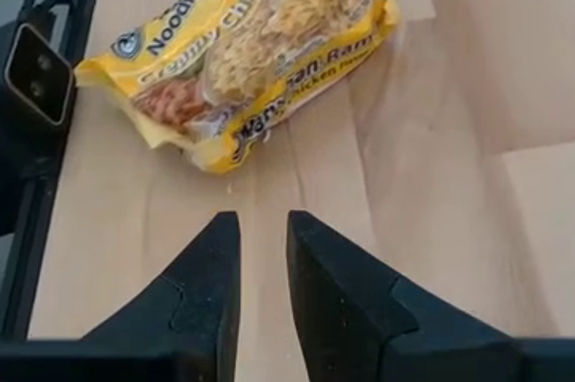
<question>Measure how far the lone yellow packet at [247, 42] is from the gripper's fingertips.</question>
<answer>around 126 millimetres</answer>
